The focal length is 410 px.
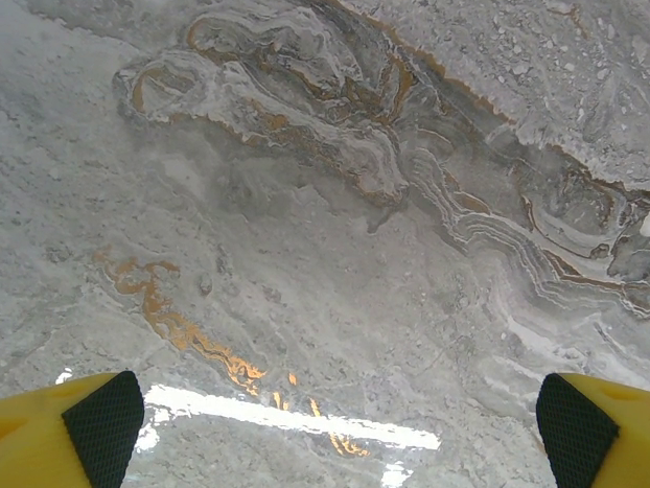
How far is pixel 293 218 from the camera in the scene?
14.8 cm

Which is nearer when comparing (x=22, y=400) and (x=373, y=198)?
(x=22, y=400)

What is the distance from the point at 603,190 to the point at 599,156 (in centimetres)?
1.5

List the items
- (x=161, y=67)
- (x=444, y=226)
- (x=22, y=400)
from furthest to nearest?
(x=444, y=226)
(x=161, y=67)
(x=22, y=400)

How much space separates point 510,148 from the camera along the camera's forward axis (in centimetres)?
16.1

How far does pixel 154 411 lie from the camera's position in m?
0.146

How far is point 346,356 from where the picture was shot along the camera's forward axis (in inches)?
6.18

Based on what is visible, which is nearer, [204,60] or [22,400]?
[22,400]

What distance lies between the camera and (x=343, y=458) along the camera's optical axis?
0.529 feet

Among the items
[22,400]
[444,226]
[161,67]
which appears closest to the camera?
[22,400]

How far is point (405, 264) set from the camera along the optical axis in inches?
6.20

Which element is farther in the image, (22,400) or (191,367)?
(191,367)

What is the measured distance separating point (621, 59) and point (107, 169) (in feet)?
0.669

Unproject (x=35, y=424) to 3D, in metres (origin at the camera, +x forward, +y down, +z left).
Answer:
(0.069, 0.030, 0.049)

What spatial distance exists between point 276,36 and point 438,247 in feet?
0.318

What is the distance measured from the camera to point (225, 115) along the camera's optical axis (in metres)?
0.140

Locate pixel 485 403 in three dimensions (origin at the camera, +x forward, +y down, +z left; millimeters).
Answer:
(170, 67, -68)

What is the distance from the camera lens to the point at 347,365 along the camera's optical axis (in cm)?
15.7

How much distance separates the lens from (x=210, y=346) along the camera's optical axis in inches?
5.80

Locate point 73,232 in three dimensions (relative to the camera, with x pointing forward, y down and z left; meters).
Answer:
(0.135, -0.004, 0.083)

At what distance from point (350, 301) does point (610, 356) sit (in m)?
0.125

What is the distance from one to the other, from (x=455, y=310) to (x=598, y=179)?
0.275 ft

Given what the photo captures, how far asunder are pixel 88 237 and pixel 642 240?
0.222m
